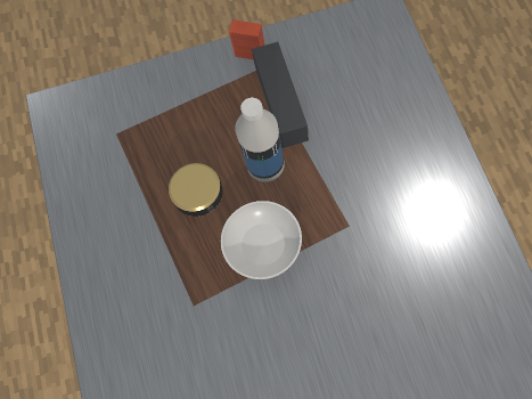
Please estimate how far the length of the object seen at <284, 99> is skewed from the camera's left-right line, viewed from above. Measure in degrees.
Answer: 74
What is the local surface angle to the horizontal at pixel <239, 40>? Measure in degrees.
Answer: 90
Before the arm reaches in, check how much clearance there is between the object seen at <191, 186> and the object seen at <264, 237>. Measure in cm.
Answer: 4
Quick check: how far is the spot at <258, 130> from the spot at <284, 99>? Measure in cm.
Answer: 16
